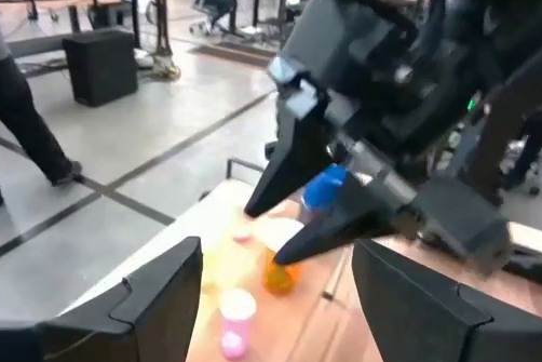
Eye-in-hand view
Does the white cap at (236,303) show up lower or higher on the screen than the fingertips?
lower
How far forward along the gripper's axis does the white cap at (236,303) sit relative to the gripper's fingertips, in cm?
13.0
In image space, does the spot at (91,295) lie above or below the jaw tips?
below
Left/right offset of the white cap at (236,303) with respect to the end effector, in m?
left: 0.023
